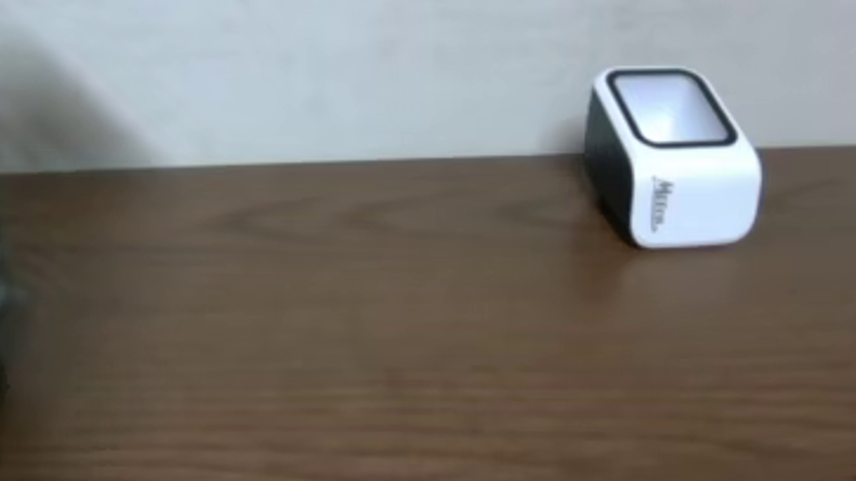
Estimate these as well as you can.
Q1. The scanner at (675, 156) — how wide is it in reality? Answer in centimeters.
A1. Best guess: 12cm.

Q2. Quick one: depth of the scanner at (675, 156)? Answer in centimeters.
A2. Maybe 46cm.

